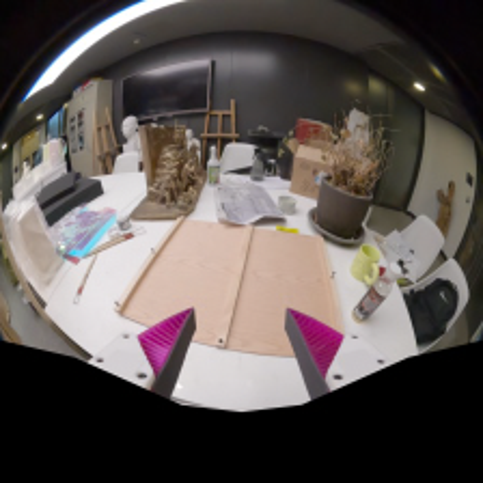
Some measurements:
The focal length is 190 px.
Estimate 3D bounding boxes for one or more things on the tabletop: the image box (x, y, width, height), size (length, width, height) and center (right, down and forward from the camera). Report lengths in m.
- wooden board: [121, 220, 222, 136]; [0.552, 0.442, 0.018]; [-0.004, 0.087, 0.522] m

